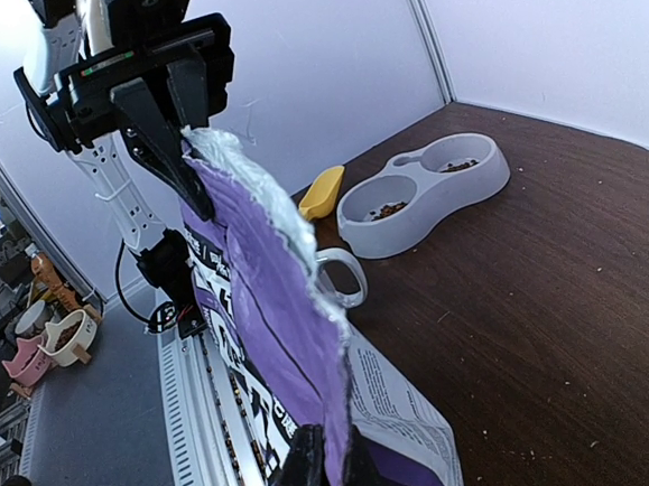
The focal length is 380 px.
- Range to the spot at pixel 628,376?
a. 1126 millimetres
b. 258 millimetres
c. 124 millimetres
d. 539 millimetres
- b
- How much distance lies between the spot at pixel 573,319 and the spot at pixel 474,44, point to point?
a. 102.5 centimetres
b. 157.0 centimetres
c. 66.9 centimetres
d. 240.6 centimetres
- c
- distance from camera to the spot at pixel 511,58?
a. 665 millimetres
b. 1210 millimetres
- a
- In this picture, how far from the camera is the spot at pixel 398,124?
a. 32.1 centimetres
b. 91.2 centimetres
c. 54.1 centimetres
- b
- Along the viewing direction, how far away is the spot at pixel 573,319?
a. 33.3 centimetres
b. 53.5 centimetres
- a
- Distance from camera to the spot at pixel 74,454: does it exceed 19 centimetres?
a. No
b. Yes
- b
